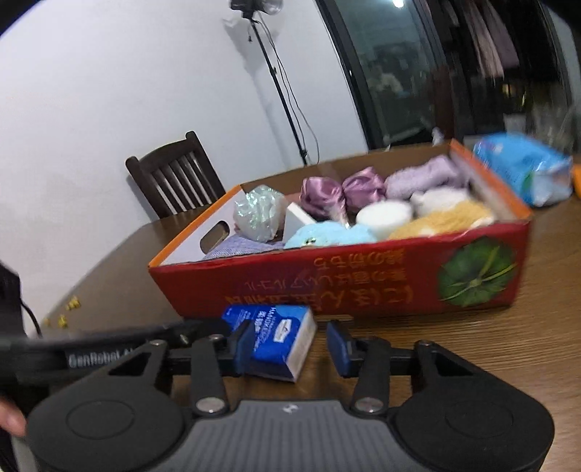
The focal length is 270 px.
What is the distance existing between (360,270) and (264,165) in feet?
5.11

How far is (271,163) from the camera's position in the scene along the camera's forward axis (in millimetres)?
1657

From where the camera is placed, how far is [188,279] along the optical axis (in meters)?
0.22

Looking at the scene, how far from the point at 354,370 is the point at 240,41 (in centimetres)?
196.3

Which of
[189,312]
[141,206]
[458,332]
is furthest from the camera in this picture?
[141,206]

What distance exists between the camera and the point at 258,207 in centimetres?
29.1

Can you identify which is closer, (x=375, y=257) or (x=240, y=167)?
(x=375, y=257)

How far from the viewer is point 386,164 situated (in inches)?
12.83

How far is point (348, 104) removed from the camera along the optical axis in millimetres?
1458

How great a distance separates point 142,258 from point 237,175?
0.94 meters

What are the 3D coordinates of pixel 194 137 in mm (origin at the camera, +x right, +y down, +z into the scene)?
(-411, -528, 1001)

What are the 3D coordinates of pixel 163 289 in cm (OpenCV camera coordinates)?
(-12.9, 2.7, 25.0)

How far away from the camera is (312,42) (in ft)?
4.06

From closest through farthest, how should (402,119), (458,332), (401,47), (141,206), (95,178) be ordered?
(458,332), (95,178), (141,206), (401,47), (402,119)

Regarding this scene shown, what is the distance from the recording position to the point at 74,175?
57.5 cm

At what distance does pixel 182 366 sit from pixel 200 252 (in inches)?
9.35

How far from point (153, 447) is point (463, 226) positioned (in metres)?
0.19

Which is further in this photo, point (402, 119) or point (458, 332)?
point (402, 119)

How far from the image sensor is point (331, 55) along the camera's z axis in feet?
4.20

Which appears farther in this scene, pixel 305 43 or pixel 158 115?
pixel 305 43

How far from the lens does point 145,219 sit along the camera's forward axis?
835mm

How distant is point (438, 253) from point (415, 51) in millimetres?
1839

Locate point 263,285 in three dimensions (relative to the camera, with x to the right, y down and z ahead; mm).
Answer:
(-21, 17, 200)
